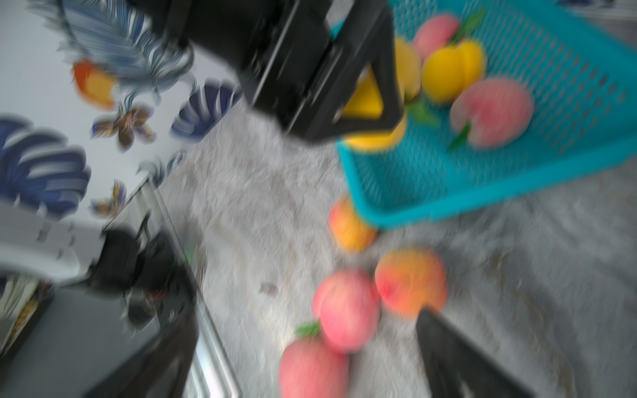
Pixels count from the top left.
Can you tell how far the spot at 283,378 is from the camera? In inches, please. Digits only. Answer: 9.0
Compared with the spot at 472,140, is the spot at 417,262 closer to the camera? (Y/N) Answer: Y
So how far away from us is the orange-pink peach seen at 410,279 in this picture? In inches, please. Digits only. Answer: 8.6
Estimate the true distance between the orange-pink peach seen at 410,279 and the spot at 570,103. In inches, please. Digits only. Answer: 9.5
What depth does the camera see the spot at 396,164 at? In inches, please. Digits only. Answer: 13.5
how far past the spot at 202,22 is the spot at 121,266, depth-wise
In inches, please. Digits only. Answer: 9.6
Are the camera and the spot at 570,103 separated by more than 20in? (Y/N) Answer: N
